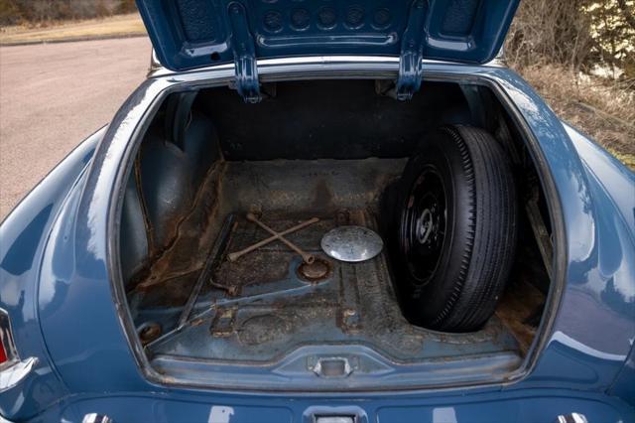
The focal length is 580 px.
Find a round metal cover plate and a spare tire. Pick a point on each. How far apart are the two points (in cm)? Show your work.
Round metal cover plate: pixel (351, 243), depth ≈ 235.1 cm
Spare tire: pixel (453, 229), depth ≈ 173.4 cm
Offset across the image ≈ 28.0 cm
Depth offset = 235.1 − 173.4 = 61.7 cm
Total distance = √(offset across the image² + depth offset²) = √(28.0² + 61.7²) = 67.8 cm
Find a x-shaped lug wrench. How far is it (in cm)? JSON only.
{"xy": [275, 237], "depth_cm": 238.9}
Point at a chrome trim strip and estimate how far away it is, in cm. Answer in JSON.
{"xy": [311, 61], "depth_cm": 188.3}
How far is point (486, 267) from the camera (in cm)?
169.1
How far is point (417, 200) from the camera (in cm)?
223.1
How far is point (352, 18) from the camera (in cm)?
178.3
